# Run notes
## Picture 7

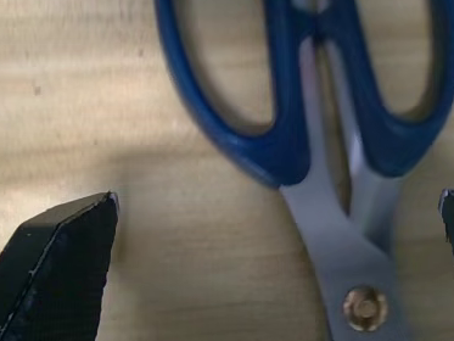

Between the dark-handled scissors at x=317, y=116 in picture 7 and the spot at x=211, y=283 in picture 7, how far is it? About 51 millimeters apart.
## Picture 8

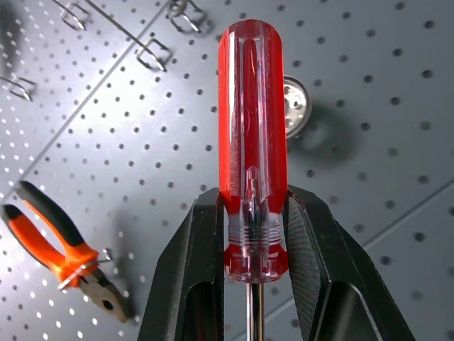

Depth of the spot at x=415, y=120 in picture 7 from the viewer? Approximately 126 millimeters.
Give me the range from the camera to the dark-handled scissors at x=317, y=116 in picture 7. 126 millimeters.
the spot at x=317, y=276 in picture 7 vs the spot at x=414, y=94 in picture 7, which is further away It would be the spot at x=414, y=94 in picture 7.
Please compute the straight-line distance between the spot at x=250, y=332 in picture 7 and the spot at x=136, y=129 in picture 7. ~60 millimeters
